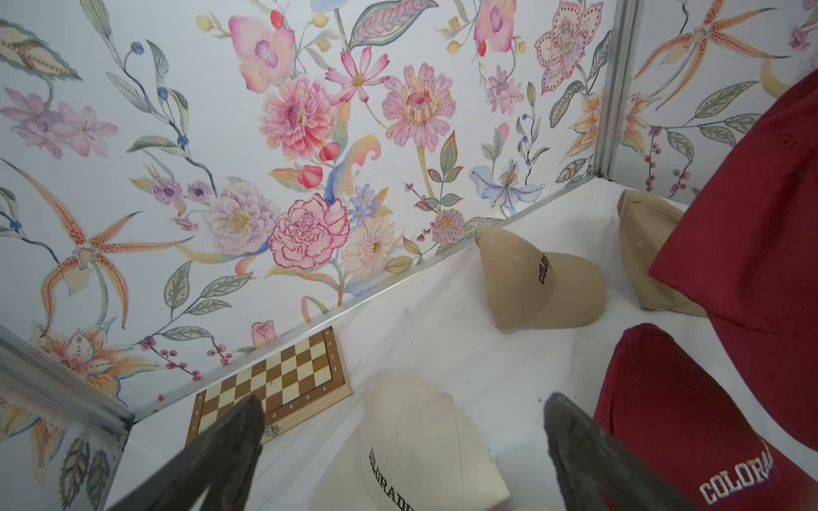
For the fingers to line up with the dark red baseball cap at (737, 256), the hand should shift 18.3 cm right.
For the fingers to line up with the tan cap at (546, 290), the hand should shift 23.1 cm right.
In the wrist camera image, pointing straight at the dark red baseball cap at (737, 256) requires the gripper to move up.
